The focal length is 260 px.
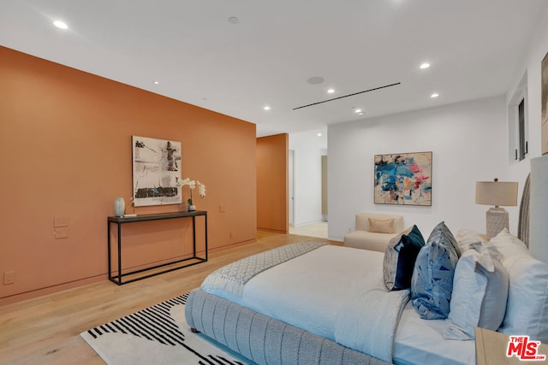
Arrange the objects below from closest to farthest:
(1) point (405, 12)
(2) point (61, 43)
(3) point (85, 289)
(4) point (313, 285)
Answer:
(4) point (313, 285) < (1) point (405, 12) < (2) point (61, 43) < (3) point (85, 289)

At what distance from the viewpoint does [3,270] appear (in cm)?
274

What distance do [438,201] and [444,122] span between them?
1431 mm

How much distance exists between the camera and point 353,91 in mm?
3916

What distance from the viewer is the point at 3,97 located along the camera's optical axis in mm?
2758

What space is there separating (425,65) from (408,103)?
1469 millimetres

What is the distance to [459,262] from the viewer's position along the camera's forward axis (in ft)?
4.45

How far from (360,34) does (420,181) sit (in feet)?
10.9

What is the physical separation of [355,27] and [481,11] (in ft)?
3.34

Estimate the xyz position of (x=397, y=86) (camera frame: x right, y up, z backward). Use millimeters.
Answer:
(1820, 1410, -3760)

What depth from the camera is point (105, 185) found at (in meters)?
3.51

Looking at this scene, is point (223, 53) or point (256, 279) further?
point (223, 53)

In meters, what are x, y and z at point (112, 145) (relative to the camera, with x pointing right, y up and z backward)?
(-2.26, 0.52, -3.58)

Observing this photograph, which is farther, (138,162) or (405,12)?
(138,162)

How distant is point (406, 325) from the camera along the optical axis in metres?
1.38

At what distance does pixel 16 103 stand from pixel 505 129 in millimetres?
6690

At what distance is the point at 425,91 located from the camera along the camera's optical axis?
3.92m

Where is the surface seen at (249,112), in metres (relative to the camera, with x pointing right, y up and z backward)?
(-0.48, 1.38, -5.02)

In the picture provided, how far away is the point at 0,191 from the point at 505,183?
5338mm

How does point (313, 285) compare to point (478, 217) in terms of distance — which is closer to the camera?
point (313, 285)

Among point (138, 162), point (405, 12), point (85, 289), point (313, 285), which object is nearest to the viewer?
point (313, 285)

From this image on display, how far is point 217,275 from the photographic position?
218 centimetres

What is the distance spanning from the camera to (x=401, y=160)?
5.01 metres
